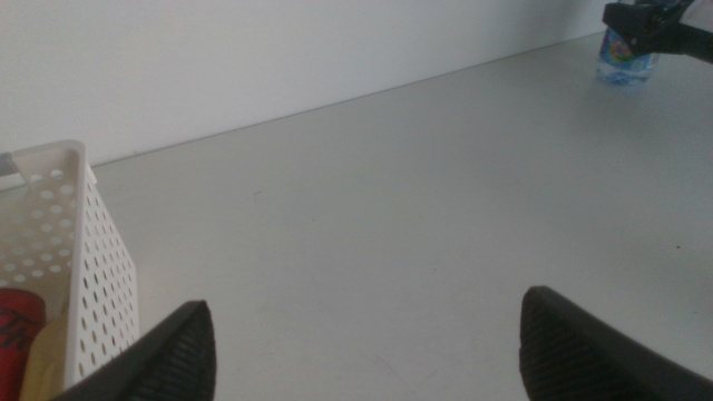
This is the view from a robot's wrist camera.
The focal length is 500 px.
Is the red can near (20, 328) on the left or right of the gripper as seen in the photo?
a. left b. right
a.
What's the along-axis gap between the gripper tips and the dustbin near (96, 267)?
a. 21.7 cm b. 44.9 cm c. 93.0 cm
a.
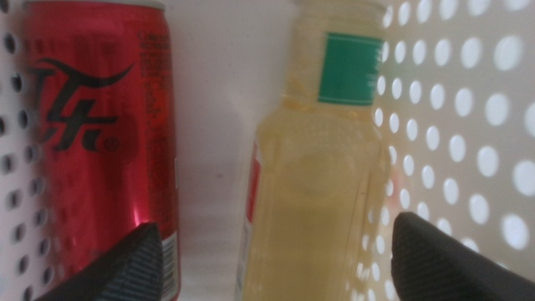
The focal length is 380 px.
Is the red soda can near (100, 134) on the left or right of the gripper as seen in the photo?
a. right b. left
b.
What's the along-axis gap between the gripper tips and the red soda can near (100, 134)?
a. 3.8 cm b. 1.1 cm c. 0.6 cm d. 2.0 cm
a.
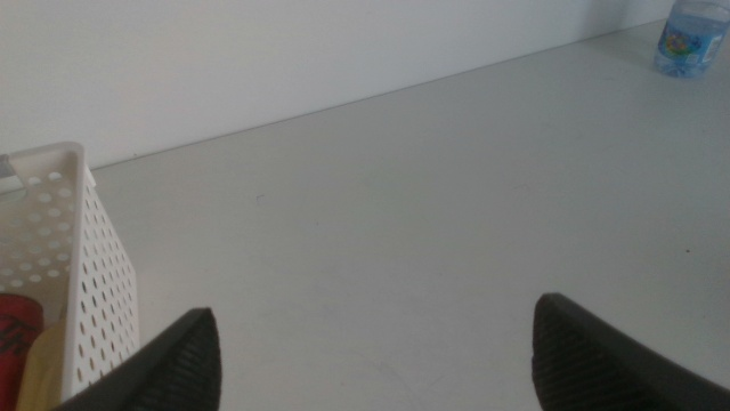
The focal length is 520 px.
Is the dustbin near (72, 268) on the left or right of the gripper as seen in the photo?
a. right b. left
b.
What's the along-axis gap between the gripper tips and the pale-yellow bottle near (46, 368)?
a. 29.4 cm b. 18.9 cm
b.
